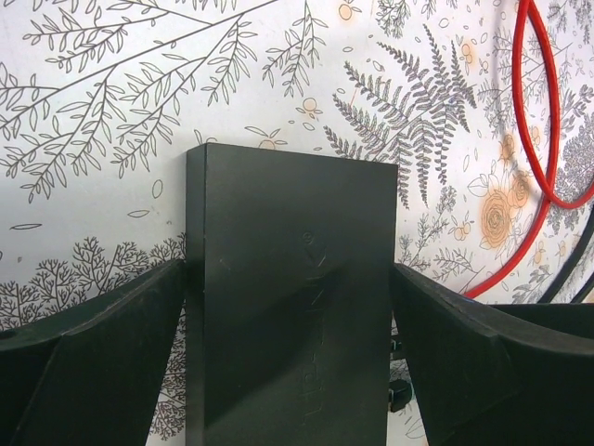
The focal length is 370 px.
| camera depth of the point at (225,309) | 13.5 centimeters |
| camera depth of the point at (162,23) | 14.3 centimeters |
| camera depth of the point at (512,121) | 28.2 centimeters |
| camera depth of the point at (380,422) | 18.3 centimeters |
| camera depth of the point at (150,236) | 14.6 centimeters |
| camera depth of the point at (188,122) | 15.1 centimeters |
